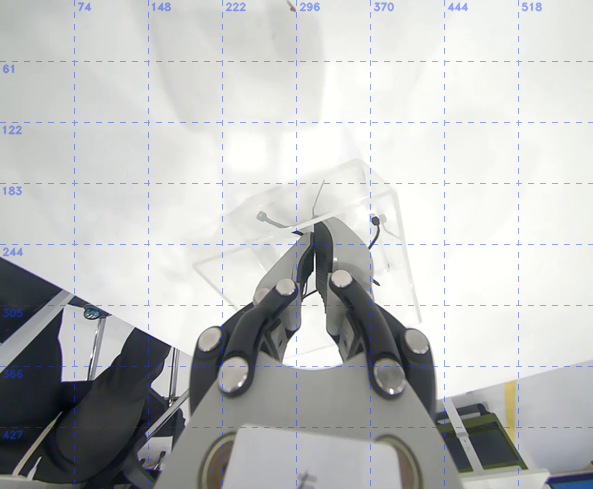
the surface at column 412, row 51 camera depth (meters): 0.088
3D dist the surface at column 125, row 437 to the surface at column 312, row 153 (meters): 1.068
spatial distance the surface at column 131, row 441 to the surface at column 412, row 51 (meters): 1.178
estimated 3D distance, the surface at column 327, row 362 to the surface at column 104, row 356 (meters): 1.868
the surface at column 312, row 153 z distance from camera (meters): 0.109
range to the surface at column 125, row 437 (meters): 0.647
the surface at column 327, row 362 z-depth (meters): 0.229
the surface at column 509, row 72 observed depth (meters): 0.093
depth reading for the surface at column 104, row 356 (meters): 1.319
